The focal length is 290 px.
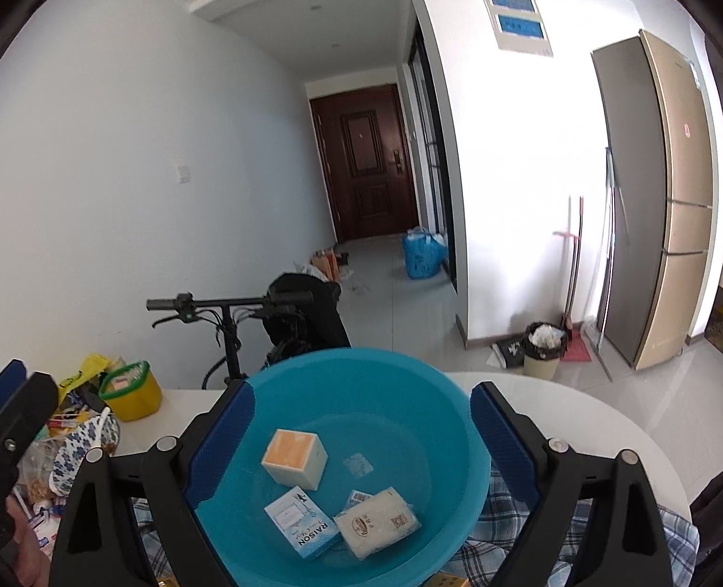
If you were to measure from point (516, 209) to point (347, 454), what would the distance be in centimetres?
137.3

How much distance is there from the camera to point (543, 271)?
4.559 feet

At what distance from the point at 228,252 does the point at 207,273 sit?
0.794ft

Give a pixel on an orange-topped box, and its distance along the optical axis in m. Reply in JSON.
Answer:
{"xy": [295, 458], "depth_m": 0.300}

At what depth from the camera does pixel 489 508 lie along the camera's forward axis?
234mm

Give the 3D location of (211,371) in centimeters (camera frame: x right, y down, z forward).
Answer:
(-50.5, 25.8, 86.3)

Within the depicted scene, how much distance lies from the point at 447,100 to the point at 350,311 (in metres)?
1.705

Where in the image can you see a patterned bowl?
(85, 444)

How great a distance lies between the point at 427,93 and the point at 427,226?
1562mm

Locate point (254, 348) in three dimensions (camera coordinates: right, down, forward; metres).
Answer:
(-0.654, 0.334, 1.670)

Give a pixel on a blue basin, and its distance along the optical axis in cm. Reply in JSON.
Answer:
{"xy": [437, 404], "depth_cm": 31.6}

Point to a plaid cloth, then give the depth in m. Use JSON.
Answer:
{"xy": [504, 531], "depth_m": 0.199}

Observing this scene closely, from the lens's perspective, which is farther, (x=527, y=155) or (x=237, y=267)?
(x=237, y=267)

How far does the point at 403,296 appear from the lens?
7.967 ft

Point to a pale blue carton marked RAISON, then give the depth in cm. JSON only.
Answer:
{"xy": [303, 522], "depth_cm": 24.7}

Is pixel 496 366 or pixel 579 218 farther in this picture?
pixel 496 366

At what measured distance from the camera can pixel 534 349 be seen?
3.815 ft

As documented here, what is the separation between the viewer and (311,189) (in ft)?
10.469

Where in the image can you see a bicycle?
[248, 314]

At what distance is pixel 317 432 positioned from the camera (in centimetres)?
39.3

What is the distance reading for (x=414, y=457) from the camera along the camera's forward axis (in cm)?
32.6

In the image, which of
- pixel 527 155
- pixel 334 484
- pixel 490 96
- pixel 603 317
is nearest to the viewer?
pixel 334 484

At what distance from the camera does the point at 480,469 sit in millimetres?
213
